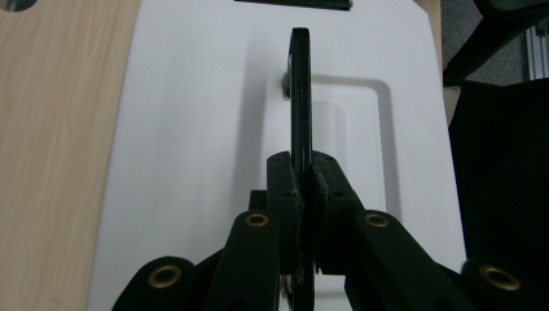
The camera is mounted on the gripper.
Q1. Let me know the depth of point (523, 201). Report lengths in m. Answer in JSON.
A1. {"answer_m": 0.335}

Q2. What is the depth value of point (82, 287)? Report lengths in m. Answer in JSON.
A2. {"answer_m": 0.274}

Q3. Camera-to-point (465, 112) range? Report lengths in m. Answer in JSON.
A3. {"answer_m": 0.421}

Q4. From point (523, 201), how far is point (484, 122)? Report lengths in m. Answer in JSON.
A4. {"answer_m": 0.116}

